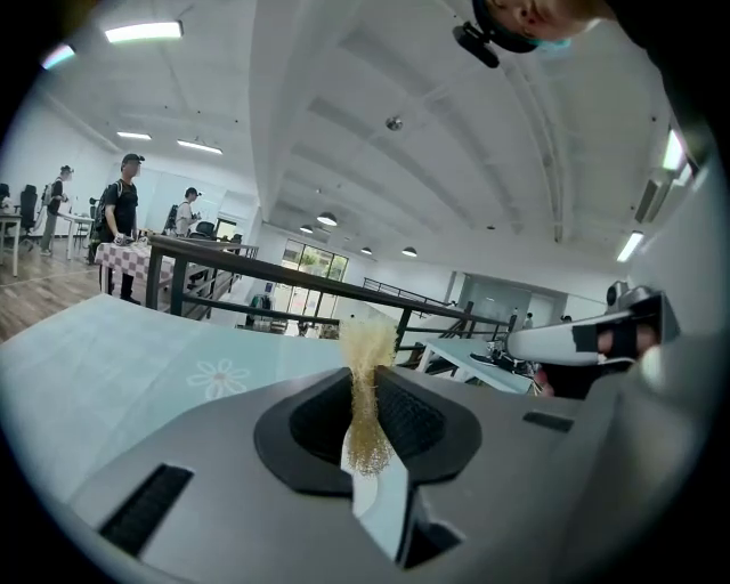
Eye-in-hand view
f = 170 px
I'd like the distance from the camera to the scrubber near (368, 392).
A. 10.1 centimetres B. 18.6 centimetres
A
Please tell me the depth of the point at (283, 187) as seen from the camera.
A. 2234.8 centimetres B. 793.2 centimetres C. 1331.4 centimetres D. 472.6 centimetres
D
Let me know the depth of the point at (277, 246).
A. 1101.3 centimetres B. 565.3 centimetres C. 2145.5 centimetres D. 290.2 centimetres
B
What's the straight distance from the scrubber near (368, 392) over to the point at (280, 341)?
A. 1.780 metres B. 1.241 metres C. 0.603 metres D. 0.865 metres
C
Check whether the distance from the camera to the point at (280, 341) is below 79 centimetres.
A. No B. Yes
B
